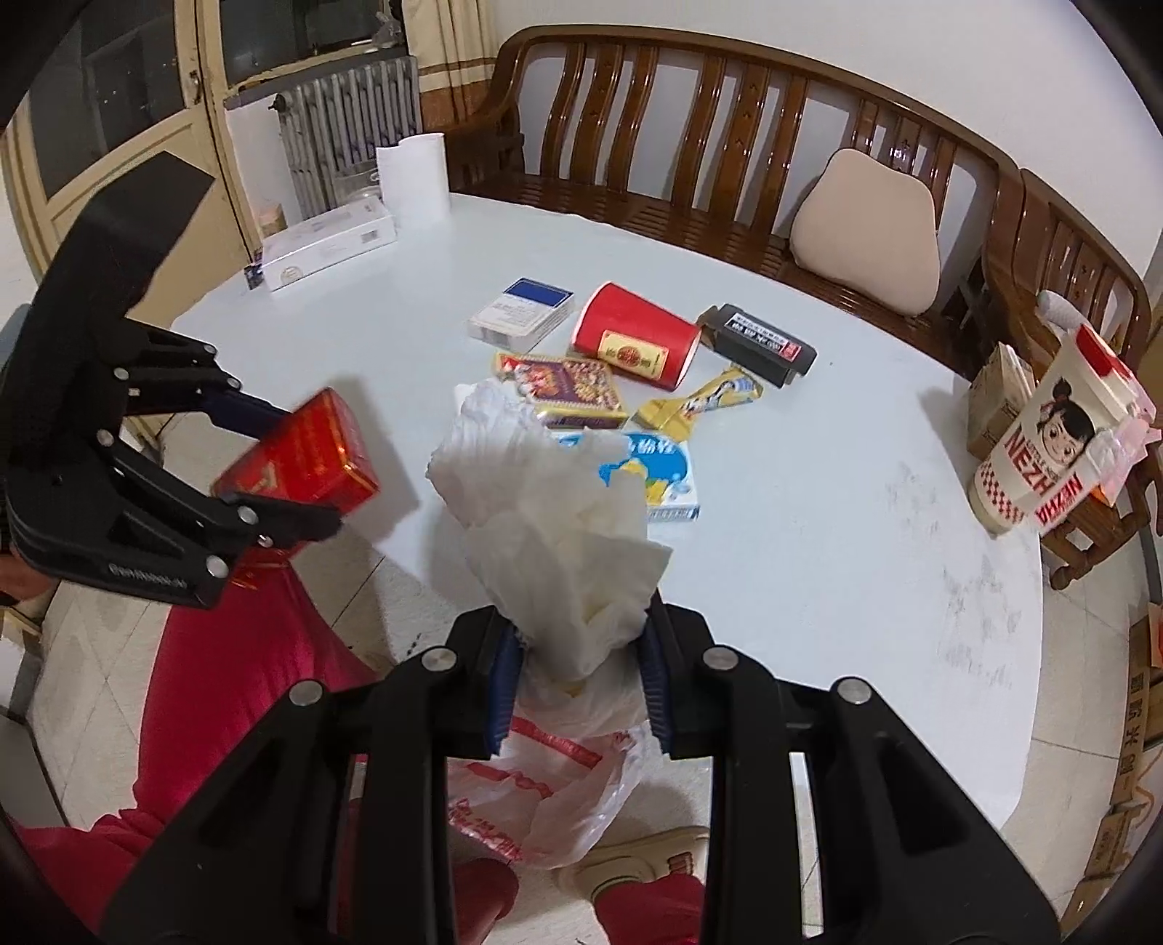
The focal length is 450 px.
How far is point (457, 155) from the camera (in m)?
1.132
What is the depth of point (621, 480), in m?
0.109
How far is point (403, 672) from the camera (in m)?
0.070
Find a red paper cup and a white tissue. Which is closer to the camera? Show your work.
Red paper cup: pixel (624, 329), depth ~ 31.8 cm
White tissue: pixel (413, 169), depth ~ 46.9 cm
Compare the depths: 31.8 < 46.9
Answer: red paper cup
